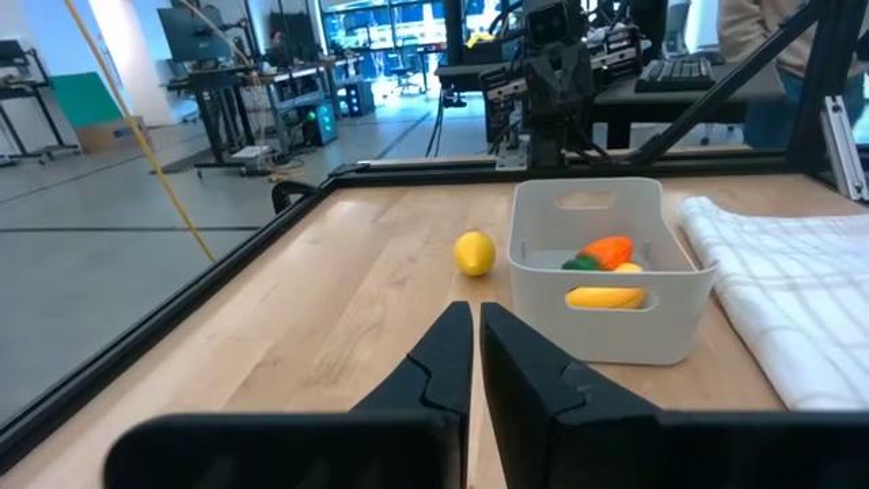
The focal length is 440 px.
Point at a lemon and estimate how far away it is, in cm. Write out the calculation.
Position in the image: (475, 246)
Edge pixels: (454, 254), (494, 254)
Size in pixels = 494 − 454 = 40 px
Actual size ≈ 4.1 cm
Distance from the camera = focal length × actual size ÷ size in pixels = 440 × 4.1 ÷ 40 = 45.1 cm
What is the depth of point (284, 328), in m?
0.404
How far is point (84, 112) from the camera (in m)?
5.486
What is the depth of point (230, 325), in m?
0.417
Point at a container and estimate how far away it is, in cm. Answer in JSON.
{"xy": [572, 212], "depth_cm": 46.3}
